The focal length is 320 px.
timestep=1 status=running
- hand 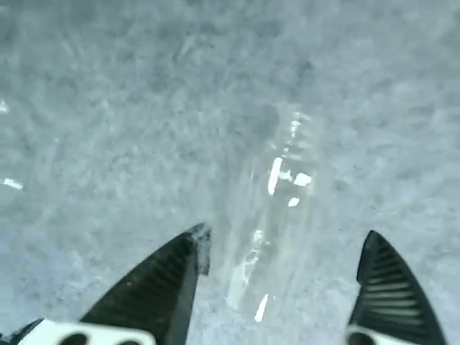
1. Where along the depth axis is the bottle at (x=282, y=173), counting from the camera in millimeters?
172 mm.
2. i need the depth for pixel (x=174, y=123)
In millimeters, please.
164 mm.
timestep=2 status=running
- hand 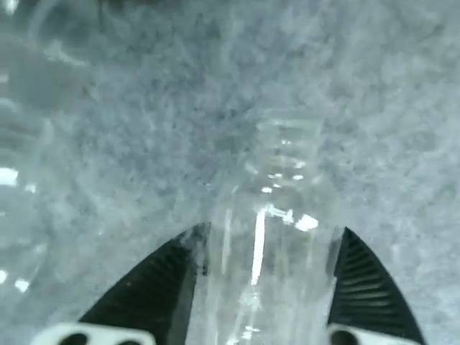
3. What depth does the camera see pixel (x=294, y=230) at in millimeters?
118 mm.
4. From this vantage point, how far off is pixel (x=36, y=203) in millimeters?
127 mm.
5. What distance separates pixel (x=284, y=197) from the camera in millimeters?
115 mm.
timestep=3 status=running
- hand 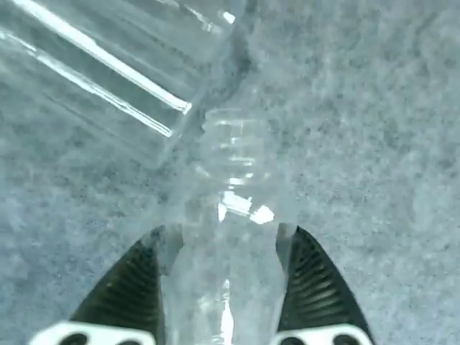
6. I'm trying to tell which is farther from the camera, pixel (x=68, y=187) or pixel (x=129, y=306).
Pixel (x=68, y=187).
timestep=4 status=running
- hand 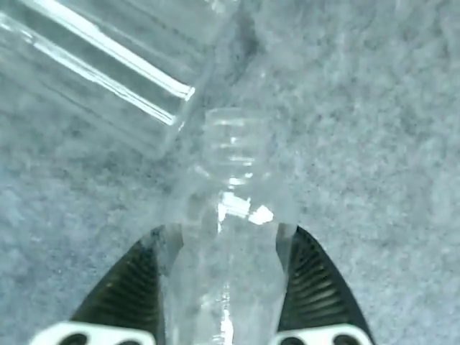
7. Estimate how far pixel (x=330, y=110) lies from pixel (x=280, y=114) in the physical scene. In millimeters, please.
22 mm.
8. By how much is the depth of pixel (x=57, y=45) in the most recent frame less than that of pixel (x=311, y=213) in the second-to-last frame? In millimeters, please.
30 mm.
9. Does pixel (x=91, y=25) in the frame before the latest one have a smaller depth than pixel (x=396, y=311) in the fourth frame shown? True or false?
True.
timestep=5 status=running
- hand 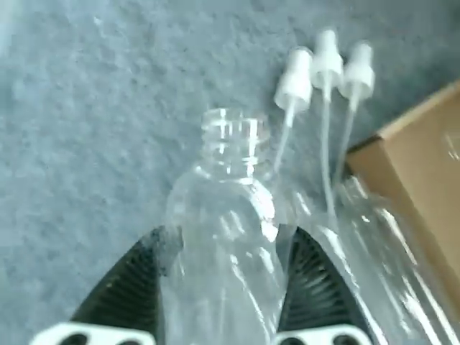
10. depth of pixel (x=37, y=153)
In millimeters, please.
184 mm.
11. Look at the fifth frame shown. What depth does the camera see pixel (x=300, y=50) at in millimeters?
229 mm.
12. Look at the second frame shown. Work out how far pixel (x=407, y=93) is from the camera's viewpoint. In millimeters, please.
108 mm.
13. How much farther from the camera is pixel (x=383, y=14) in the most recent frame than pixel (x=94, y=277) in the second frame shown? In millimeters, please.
142 mm.
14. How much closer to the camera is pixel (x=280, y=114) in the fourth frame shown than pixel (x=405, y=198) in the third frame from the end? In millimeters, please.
21 mm.
